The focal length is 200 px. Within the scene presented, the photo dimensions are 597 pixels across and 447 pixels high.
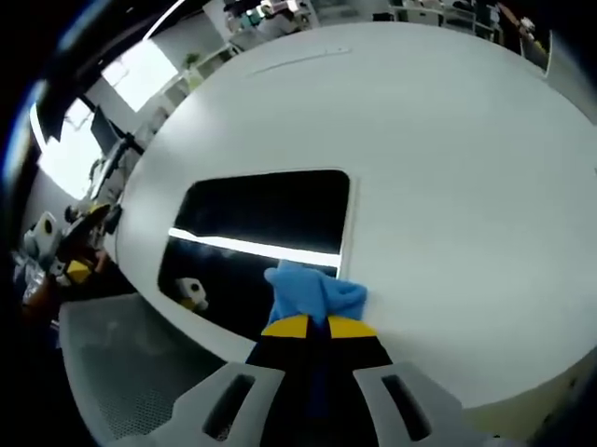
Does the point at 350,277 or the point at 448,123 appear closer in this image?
the point at 350,277

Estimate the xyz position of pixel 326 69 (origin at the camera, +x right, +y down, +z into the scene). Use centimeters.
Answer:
(3.2, -30.8, 28.9)

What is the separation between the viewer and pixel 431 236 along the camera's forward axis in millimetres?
128

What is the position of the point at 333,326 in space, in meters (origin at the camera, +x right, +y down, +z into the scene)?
(0.013, 0.051, 0.093)

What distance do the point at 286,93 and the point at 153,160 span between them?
42.1 cm

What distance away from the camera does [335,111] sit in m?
0.218

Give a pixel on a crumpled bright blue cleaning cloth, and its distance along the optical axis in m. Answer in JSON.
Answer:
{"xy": [312, 293], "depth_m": 0.110}

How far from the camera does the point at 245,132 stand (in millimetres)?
260

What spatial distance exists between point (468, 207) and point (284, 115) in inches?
10.01

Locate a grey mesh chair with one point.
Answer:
[131,363]

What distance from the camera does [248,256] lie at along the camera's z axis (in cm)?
16.6

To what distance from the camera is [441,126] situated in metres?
0.162

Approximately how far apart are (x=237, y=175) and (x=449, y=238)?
228 millimetres

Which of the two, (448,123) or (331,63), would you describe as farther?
(331,63)

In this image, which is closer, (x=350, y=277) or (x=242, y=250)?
(x=350, y=277)

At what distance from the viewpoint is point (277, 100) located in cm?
27.8

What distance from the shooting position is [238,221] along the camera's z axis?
0.186 metres

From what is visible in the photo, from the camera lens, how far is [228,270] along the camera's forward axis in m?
0.167

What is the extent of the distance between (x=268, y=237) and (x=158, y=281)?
7.08 inches
